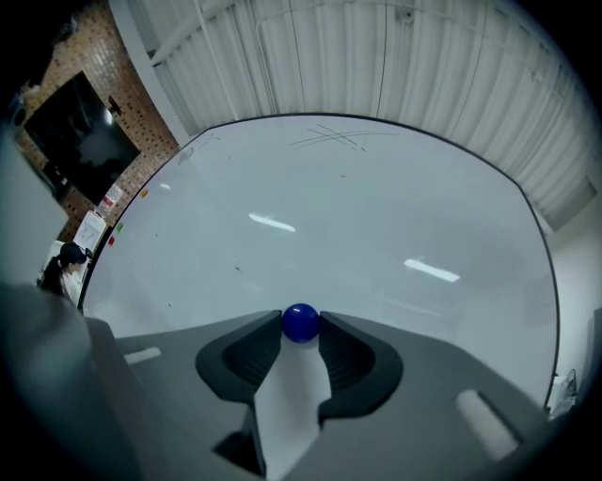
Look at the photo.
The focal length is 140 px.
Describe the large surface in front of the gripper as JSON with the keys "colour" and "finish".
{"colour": "white", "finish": "glossy"}
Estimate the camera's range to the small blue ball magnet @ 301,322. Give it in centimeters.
9.8 cm
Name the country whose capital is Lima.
Peru
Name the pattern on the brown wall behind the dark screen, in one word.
Tiled
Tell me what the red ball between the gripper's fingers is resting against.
The ball is blue, not red.
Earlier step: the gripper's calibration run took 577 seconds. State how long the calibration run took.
The calibration run took 577 seconds.
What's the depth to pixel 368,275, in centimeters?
11.5 cm
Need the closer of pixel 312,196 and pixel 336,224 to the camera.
pixel 336,224
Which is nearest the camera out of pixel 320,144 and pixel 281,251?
pixel 281,251
